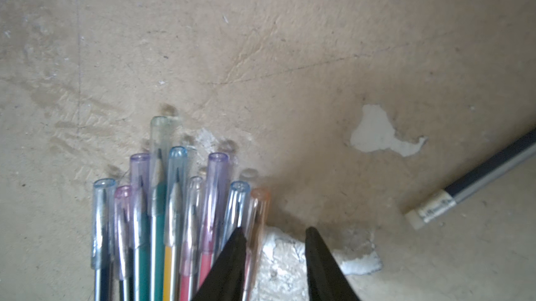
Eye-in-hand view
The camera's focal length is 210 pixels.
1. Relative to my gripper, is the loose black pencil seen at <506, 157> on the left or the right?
Confirmed: right.
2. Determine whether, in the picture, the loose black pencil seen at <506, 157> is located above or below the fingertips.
The loose black pencil seen at <506, 157> appears above the fingertips in the picture.
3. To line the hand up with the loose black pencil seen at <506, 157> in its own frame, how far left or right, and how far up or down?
The gripper should go 95 mm right and 37 mm up.
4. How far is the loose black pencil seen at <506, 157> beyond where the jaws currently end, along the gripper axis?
Roughly 9 mm ahead of the tips.
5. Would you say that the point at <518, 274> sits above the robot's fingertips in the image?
No.
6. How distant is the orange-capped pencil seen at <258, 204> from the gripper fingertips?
My estimate: 17 mm.
